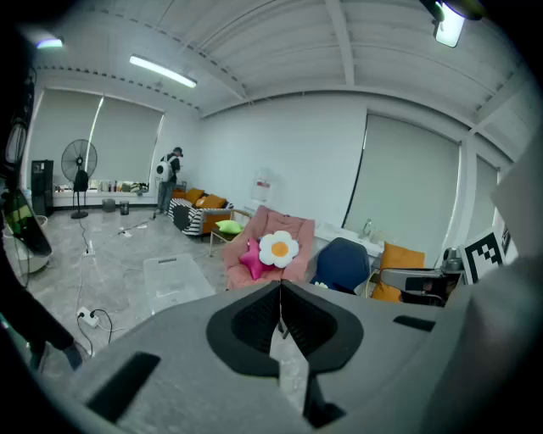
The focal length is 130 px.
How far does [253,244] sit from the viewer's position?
1075 millimetres

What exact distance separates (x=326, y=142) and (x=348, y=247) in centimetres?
138.0

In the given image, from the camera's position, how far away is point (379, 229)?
4.364 ft

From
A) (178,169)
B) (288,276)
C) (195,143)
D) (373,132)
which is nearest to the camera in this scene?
(288,276)

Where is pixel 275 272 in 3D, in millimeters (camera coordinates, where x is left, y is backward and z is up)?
(12, -1000, -452)

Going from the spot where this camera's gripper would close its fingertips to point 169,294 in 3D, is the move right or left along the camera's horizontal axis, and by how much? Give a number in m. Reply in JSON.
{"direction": "left", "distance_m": 0.961}

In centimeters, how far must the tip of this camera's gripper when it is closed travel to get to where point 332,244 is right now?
104.1

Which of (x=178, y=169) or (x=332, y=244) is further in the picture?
(x=178, y=169)

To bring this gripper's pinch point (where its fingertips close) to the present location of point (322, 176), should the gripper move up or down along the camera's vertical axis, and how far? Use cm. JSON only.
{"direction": "up", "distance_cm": 58.6}

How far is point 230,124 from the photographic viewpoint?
238.5cm

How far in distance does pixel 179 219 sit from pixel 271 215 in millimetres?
1982

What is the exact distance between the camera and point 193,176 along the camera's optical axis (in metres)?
3.091

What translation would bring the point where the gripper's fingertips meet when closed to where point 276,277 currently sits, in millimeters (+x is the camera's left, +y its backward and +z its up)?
(13, -822, -411)

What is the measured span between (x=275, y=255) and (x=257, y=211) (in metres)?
0.550

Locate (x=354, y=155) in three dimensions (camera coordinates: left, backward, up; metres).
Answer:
(-0.970, -1.379, 0.778)

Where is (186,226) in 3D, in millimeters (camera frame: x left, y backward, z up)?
(1569, -1956, -163)

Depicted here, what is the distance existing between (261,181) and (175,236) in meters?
1.690

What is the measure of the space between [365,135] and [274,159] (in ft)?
4.432

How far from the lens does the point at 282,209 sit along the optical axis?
6.204ft

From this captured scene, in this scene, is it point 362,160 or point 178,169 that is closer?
point 362,160

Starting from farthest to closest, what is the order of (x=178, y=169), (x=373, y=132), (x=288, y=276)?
1. (x=178, y=169)
2. (x=373, y=132)
3. (x=288, y=276)

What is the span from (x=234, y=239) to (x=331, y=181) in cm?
132.9

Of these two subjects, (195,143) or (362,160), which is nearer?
(362,160)

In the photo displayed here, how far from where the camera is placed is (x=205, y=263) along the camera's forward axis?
1449 millimetres

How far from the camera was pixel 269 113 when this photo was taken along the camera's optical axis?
6.286 feet

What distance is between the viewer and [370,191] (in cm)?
138.4

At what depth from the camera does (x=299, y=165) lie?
1.722 meters
